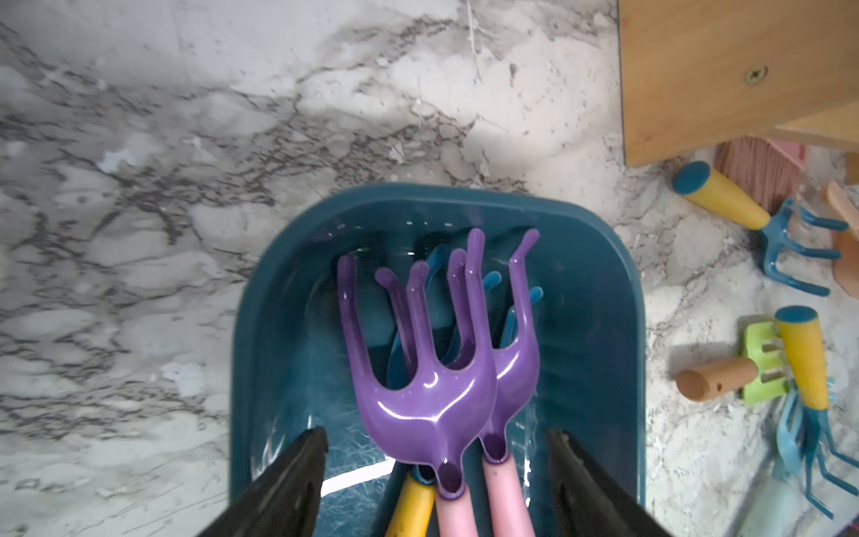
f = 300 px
Query: Along the approach direction, how far must the gripper still advance to reach the purple rake at pixel 428,400 in centimetres?
Result: 3.0cm.
